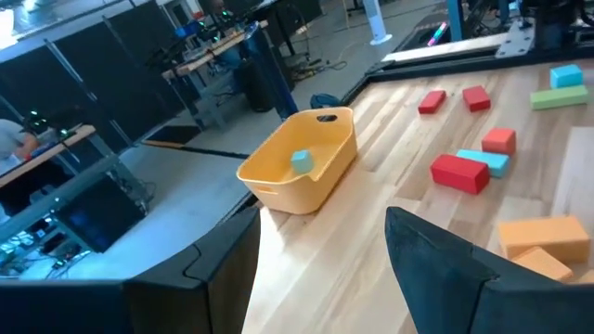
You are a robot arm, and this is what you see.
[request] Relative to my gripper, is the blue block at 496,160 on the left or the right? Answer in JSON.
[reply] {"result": "right"}
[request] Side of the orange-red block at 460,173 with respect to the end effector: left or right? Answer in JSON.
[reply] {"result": "right"}
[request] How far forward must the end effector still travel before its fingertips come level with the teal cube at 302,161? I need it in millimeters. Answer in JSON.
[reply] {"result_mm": 423}
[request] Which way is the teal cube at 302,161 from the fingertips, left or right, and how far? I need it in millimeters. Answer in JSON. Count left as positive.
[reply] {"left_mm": 6}
